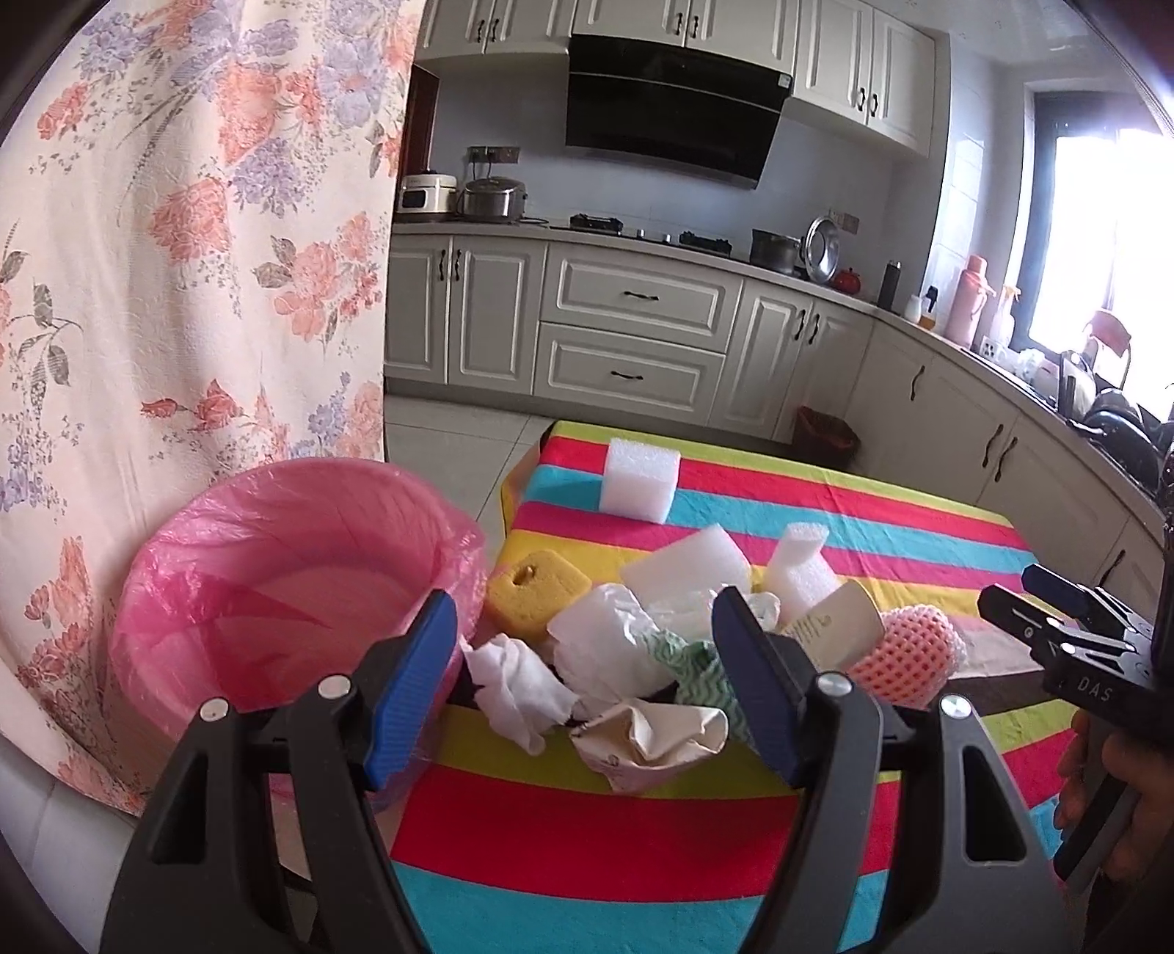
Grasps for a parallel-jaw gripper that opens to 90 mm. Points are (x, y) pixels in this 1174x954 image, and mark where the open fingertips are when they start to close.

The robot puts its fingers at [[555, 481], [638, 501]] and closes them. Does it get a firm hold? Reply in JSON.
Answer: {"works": false, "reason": "finger_hits_object"}

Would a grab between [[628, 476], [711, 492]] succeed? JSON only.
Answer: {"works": false, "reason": "finger_hits_object"}

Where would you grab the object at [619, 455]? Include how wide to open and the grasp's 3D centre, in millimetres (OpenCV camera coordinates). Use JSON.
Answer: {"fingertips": [[594, 487], [679, 488]], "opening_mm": 87, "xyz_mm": [52, 4, 434]}

